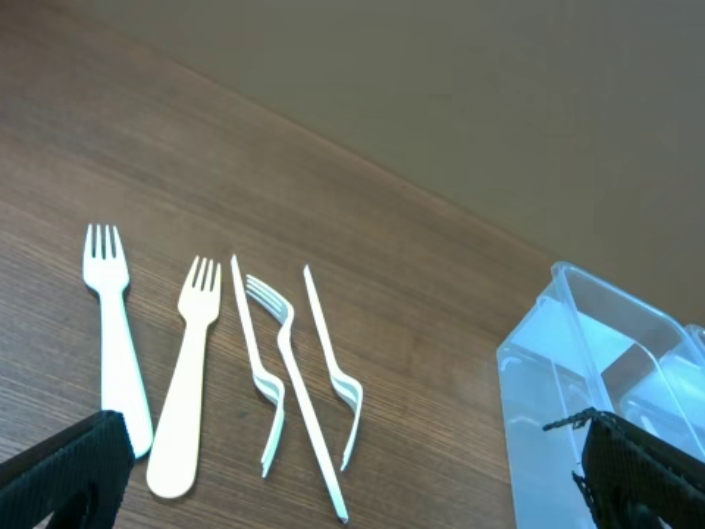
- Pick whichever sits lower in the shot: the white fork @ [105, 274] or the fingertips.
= the fingertips
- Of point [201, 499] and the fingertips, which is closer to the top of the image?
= the fingertips
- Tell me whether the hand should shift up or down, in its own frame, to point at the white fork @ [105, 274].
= down
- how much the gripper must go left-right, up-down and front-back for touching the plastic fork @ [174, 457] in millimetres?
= left: 91 / down: 115 / forward: 97
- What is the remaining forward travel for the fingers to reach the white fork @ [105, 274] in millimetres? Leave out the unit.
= 192
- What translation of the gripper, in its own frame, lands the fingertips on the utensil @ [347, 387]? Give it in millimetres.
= left: 8 / down: 137 / forward: 175
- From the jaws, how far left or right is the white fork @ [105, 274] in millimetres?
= left: 158
